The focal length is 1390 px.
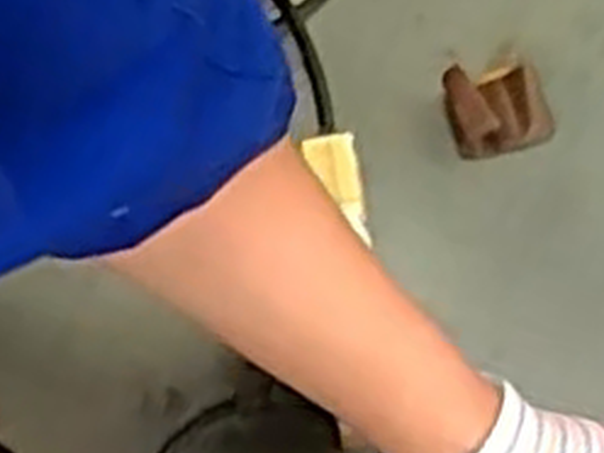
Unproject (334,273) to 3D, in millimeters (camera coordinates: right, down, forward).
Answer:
(10, 15, 432)

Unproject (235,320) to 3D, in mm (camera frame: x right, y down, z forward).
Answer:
(-21, 30, 445)

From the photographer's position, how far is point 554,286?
0.918 m

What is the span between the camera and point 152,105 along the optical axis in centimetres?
33.2

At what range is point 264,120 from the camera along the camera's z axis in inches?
15.53

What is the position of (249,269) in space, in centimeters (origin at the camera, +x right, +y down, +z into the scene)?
(-1.6, 1.3, 43.3)

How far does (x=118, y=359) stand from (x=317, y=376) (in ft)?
1.383

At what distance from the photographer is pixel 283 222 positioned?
0.424 m

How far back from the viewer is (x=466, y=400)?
1.459ft

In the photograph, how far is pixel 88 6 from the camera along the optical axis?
10.88 inches

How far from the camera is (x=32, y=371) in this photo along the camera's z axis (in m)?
0.859

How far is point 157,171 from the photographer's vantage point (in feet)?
1.157

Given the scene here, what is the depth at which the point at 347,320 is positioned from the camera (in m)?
0.439

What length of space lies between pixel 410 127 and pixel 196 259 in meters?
0.509

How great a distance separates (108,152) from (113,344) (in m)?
0.550
